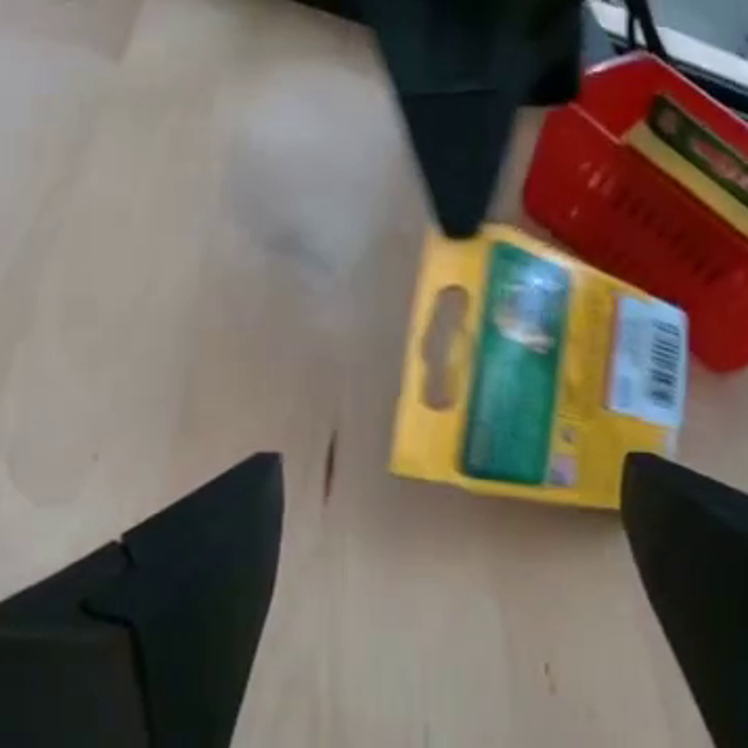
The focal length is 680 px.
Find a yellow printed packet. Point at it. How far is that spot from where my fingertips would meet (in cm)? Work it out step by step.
Where the fingertips would meet: pixel (463, 485), depth ≈ 10.9 cm
Yellow printed packet: pixel (547, 350), depth ≈ 18.9 cm
Forward = object depth - fingertip depth = 18.9 - 10.9 = 8.0 cm
Right of the fingertips ≈ 3.1 cm
Down from the fingertips ≈ -2.4 cm
Total distance = sqrt(forward^2 + right^2 + down^2) = sqrt(8.0^2 + 3.1^2 + (-2.4)^2) = 8.9 cm
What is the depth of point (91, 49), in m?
0.280
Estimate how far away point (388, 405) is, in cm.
22.2
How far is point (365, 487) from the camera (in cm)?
20.0
